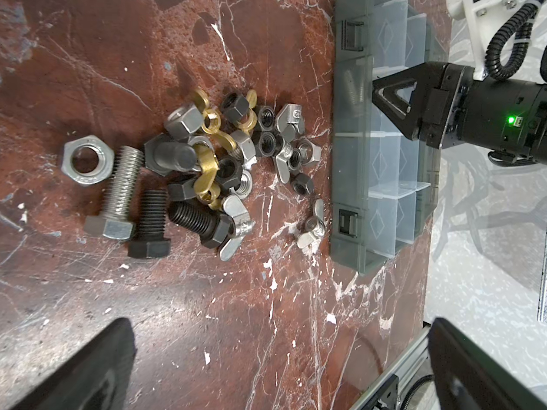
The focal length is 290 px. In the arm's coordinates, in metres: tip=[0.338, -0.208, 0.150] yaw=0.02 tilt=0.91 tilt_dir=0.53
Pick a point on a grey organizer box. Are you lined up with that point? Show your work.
Grey organizer box: at (351, 162)
Where the gripper would land if lowered straight down: (135, 250)
Offset right in the picture ≈ 0.227 m
Offset up in the picture ≈ 0.039 m
Picture right, in the arm's axes = (cos(yaw), sin(yaw)) = (cos(0.02), sin(0.02)) = (1.000, 0.020)
Picture up, in the arm's axes = (-sin(yaw), cos(yaw)) = (-0.020, 1.000)
Move = offset right · picture right + offset up · picture up = 0.227 · (1.000, 0.020) + 0.039 · (-0.020, 1.000) = (0.226, 0.044) m
Target = tip + move = (0.338, -0.208) + (0.226, 0.044) = (0.564, -0.164) m
Distance to move = √(0.226² + 0.044²) = 0.230 m
Lined up (within 0.02 m)? 0.230 ≥ 0.02, so no
